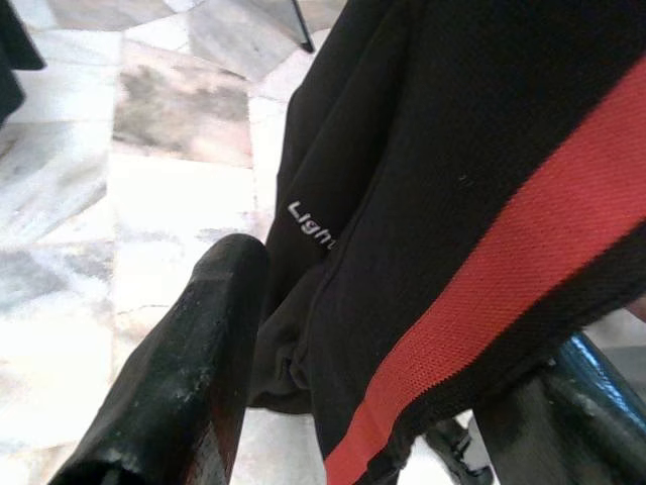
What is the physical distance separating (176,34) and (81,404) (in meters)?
0.907

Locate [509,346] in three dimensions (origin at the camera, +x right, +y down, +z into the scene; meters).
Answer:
(0.030, 0.016, 0.065)

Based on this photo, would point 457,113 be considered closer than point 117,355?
Yes

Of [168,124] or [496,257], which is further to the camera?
[168,124]

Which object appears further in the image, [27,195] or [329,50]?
[27,195]

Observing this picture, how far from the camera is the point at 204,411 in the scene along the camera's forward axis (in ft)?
0.186

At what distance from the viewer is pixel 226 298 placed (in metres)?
0.070

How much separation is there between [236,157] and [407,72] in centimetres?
87.0

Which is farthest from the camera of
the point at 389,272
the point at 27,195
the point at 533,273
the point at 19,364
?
the point at 27,195

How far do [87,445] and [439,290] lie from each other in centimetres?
6.0

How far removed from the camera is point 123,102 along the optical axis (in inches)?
36.46

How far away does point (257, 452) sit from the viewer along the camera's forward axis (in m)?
0.667

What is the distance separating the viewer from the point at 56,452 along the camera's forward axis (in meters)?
0.624

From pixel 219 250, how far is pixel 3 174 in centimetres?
95.8

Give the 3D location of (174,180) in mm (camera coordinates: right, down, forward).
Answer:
(-323, -146, 860)

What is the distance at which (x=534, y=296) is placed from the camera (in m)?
0.062

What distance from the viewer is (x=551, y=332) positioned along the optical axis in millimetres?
62

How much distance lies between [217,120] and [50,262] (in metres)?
0.461

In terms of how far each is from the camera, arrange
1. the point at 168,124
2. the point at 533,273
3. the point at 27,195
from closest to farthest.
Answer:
the point at 533,273
the point at 27,195
the point at 168,124

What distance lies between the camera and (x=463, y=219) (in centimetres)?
7.0

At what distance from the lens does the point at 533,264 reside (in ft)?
0.201

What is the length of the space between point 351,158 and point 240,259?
0.050 metres

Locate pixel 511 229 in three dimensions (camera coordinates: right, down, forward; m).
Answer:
(0.029, -0.003, 0.063)
